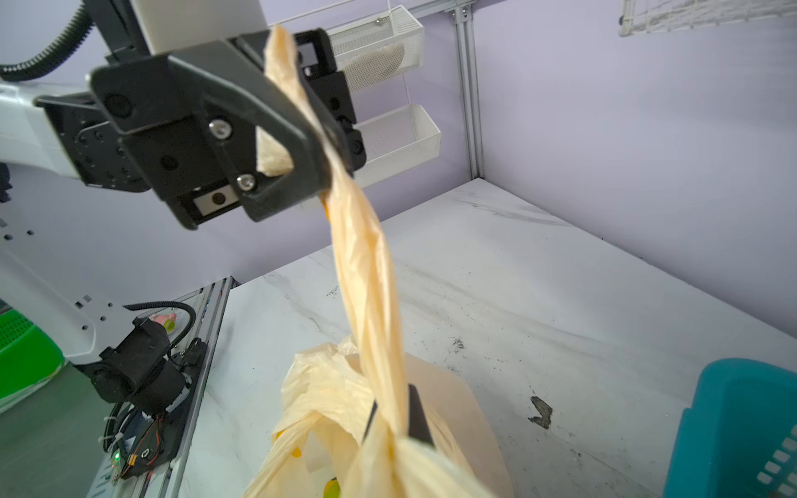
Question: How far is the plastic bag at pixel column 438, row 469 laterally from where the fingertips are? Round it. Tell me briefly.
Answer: Around 1 centimetre right.

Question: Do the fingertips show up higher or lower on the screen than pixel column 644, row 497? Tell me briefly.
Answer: In the picture, the fingertips appear higher than pixel column 644, row 497.

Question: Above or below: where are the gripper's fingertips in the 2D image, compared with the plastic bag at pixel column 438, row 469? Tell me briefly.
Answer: In the 2D image, the gripper's fingertips are above the plastic bag at pixel column 438, row 469.

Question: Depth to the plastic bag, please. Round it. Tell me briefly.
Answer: 6 centimetres.

